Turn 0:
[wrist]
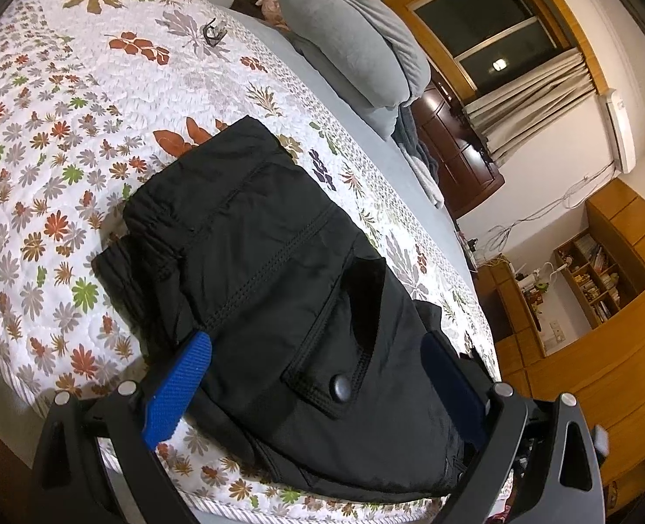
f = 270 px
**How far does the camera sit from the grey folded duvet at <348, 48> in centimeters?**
79.4 centimetres

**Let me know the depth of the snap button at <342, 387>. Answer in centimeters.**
14.0 centimetres

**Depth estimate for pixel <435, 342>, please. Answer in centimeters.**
9.9 centimetres

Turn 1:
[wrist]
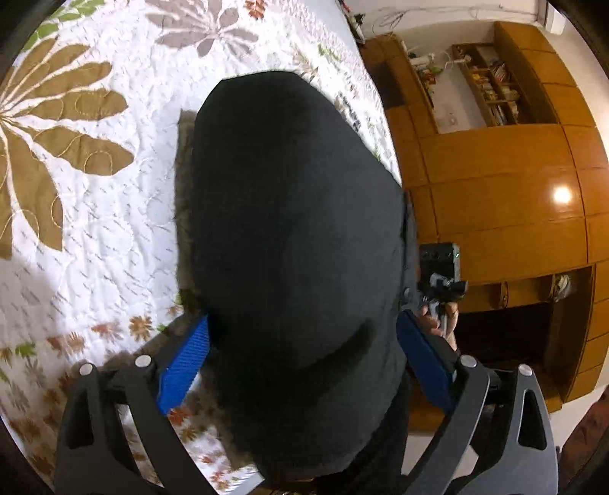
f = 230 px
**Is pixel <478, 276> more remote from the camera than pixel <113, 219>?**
Yep

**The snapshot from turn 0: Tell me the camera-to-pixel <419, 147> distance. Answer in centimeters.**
140.3 centimetres

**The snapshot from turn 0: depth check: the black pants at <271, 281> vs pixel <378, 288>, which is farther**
Pixel <378, 288>

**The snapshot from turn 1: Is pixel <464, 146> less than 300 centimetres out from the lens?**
Yep

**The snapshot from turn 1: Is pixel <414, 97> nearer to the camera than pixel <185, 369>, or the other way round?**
Pixel <185, 369>

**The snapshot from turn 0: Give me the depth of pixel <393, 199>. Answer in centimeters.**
73.3 centimetres

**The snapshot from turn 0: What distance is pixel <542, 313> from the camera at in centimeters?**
209.0 centimetres

